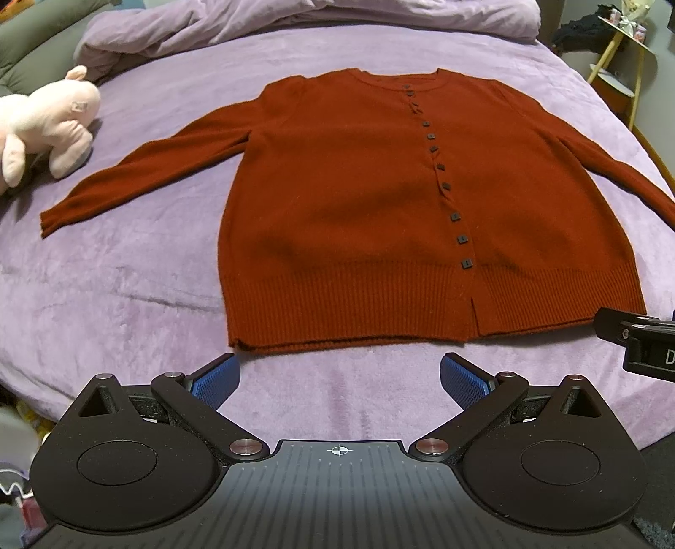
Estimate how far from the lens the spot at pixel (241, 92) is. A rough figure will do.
508 mm
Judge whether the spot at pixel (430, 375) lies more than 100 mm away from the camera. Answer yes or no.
Yes
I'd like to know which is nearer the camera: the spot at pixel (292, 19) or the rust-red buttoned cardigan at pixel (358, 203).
The rust-red buttoned cardigan at pixel (358, 203)
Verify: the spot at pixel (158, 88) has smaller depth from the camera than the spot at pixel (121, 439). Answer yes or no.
No
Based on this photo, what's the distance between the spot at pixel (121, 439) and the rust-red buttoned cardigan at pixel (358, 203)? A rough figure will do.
297 mm
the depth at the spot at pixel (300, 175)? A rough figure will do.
351 mm
